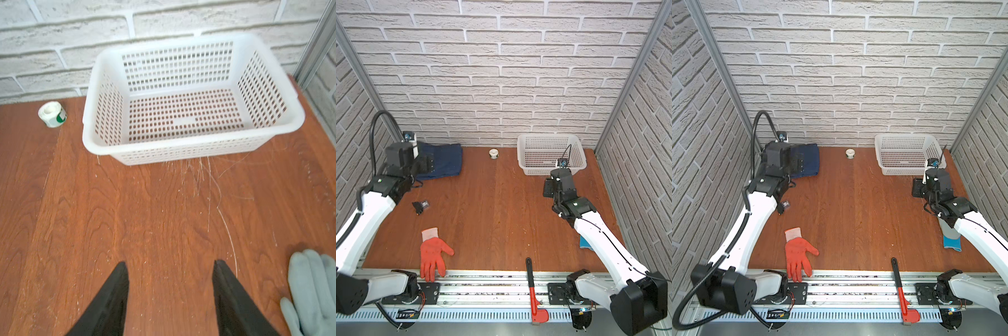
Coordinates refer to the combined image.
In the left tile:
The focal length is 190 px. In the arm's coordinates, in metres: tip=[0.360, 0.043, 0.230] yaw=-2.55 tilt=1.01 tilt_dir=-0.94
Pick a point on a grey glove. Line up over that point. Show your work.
Grey glove: at (320, 290)
Going straight down, the gripper lands at: (181, 280)
Gap right in the picture ≈ 0.189 m
Gap up in the picture ≈ -0.014 m
Picture right, in the arm's axes = (cos(yaw), sin(yaw)) = (cos(-2.55), sin(-2.55)) = (-0.830, -0.558)
Picture up, in the arm's axes = (-sin(yaw), cos(yaw)) = (0.558, -0.830)
Move = gap right · picture right + gap up · picture up = 0.189 · (-0.830, -0.558) + (-0.014) · (0.558, -0.830) = (-0.165, -0.094) m
New position = tip + move = (0.360, 0.043) + (-0.165, -0.094) = (0.195, -0.051) m
Length of the move = √((-0.165)² + (-0.094)²) = 0.190 m
Lined up before moving (within 0.02 m)? 0.190 ≥ 0.02, so no
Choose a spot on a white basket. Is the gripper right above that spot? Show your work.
White basket: at (190, 142)
Going straight down, the gripper lands at: (181, 280)
Gap right in the picture ≈ 0.021 m
Gap up in the picture ≈ 0.164 m
Picture right, in the arm's axes = (cos(yaw), sin(yaw)) = (cos(-2.55), sin(-2.55)) = (-0.830, -0.558)
Picture up, in the arm's axes = (-sin(yaw), cos(yaw)) = (0.558, -0.830)
Move = gap right · picture right + gap up · picture up = 0.021 · (-0.830, -0.558) + 0.164 · (0.558, -0.830) = (0.074, -0.148) m
New position = tip + move = (0.360, 0.043) + (0.074, -0.148) = (0.434, -0.105) m
Length of the move = √(0.074² + (-0.148)²) = 0.165 m
Lined up (within 0.02 m)? 0.165 ≥ 0.02, so no
